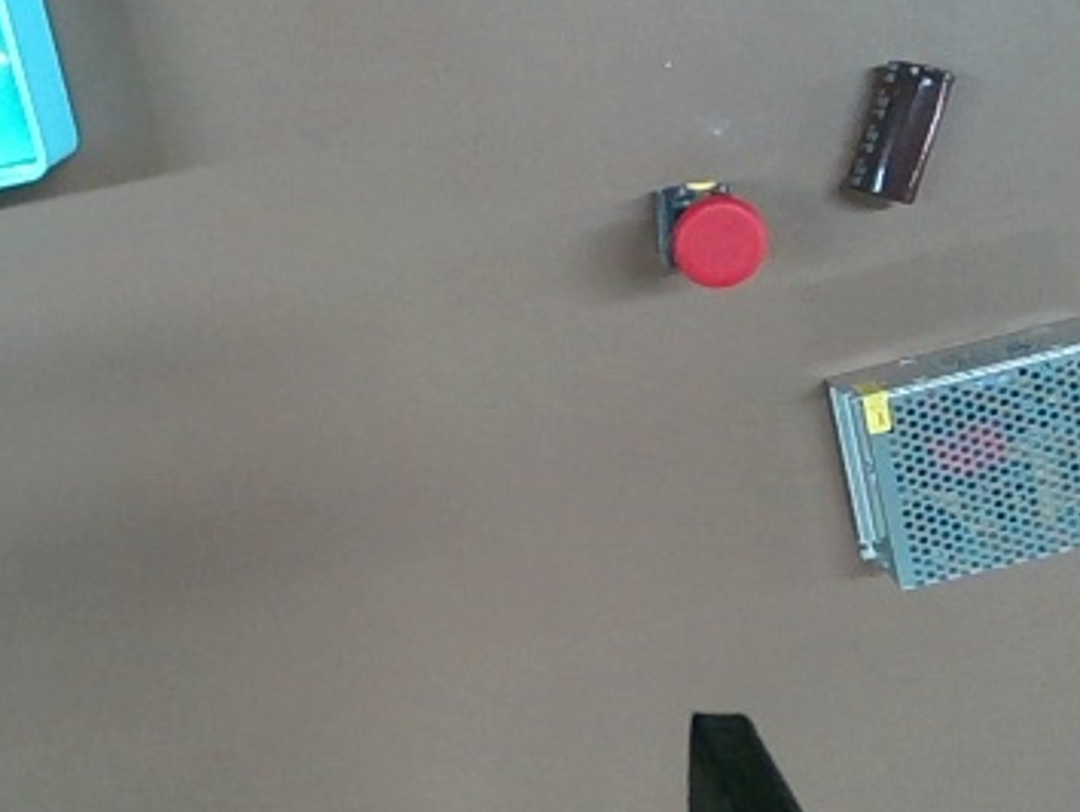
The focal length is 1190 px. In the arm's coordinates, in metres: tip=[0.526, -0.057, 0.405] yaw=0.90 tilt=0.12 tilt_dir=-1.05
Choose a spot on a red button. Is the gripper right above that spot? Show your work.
Red button: pixel (712, 236)
Going straight down, the gripper lands at: (438, 259)
Error right in the picture: about 0.117 m
Error up in the picture: about 0.020 m
Picture right, in the arm's axes = (cos(yaw), sin(yaw)) = (cos(0.90), sin(0.90)) = (0.622, 0.783)
Picture up, in the arm's axes = (-sin(yaw), cos(yaw)) = (-0.783, 0.622)
Move = error right * picture right + error up * picture up = 0.117 * (0.622, 0.783) + 0.020 * (-0.783, 0.622) = (0.057, 0.104) m
New position = tip + move = (0.526, -0.057) + (0.057, 0.104) = (0.583, 0.047) m
Distance to move = sqrt(0.057^2 + 0.104^2) = 0.119 m
Lined up (within 0.02 m)? 0.119 >= 0.02, so no
